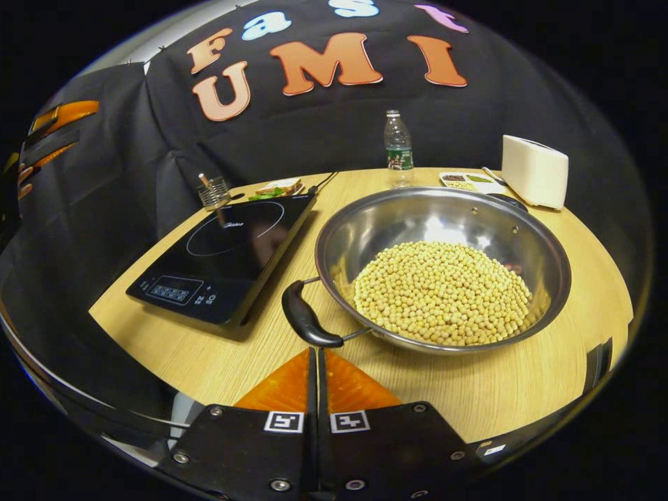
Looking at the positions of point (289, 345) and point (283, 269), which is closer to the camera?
point (289, 345)

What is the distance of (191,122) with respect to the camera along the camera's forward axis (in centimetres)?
64.3

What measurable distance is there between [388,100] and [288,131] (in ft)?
1.243

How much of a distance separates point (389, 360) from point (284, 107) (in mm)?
851

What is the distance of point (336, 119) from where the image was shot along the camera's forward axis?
2.109 feet

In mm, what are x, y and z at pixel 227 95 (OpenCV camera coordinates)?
(-379, -674, 574)

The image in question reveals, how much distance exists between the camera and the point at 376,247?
285 mm

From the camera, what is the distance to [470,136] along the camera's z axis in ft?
1.858

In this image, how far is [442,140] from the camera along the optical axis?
24.08 inches

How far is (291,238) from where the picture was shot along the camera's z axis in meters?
0.322

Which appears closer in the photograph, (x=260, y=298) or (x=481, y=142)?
(x=260, y=298)

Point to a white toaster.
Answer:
(535,180)

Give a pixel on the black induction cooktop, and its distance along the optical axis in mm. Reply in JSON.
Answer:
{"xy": [225, 254], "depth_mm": 293}

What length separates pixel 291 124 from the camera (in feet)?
2.213

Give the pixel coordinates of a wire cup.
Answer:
(214, 193)

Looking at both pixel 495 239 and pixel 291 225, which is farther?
pixel 291 225

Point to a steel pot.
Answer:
(442,268)

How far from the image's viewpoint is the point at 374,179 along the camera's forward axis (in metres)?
0.598

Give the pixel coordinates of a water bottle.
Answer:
(397,148)

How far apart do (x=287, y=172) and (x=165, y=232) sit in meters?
0.614

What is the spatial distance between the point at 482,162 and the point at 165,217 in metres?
1.304

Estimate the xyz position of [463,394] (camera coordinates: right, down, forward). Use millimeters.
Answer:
(115, 136, 127)
